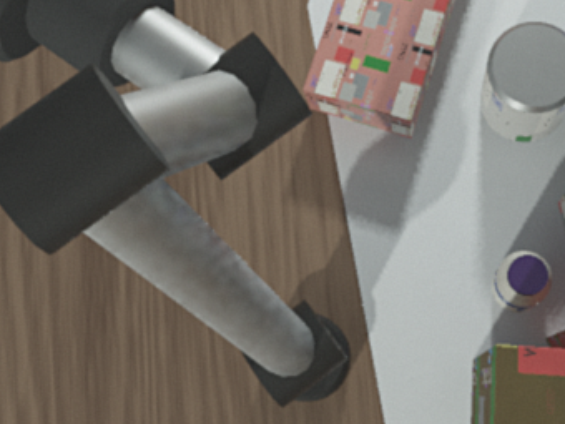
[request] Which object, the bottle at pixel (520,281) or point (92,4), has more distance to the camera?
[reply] The bottle at pixel (520,281)
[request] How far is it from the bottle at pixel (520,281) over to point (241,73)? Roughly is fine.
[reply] 360 mm
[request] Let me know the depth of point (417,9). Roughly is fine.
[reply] 907 mm
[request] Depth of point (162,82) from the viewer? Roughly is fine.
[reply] 572 mm
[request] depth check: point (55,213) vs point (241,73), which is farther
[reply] Point (241,73)
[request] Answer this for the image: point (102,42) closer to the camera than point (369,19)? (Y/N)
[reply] Y
